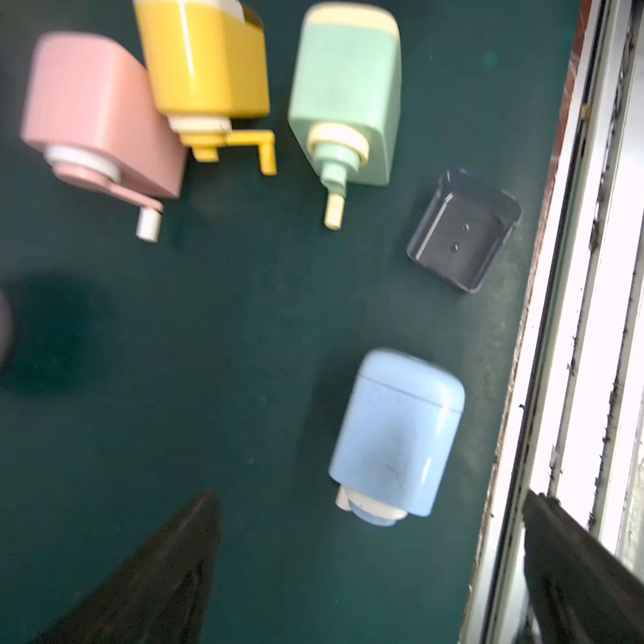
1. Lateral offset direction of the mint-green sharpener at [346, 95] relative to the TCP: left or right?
Compared with the jaws, the mint-green sharpener at [346, 95] is off to the left.
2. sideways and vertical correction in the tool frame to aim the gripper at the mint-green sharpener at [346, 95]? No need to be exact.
The alignment correction needed for the mint-green sharpener at [346, 95] in gripper coordinates is 0.02 m left and 0.10 m up.
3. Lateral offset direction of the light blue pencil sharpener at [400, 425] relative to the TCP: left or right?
Compared with the jaws, the light blue pencil sharpener at [400, 425] is off to the right.
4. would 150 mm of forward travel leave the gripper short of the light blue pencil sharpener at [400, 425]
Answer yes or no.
no
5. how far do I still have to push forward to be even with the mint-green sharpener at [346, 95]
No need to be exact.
The fingertips would draw level with the mint-green sharpener at [346, 95] after a forward move of 0.15 m.
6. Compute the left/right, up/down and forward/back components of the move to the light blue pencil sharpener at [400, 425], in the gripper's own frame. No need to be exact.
The TCP reaches the light blue pencil sharpener at [400, 425] after a tool-frame translation of 0.01 m right, 0.03 m down and 0.07 m forward.
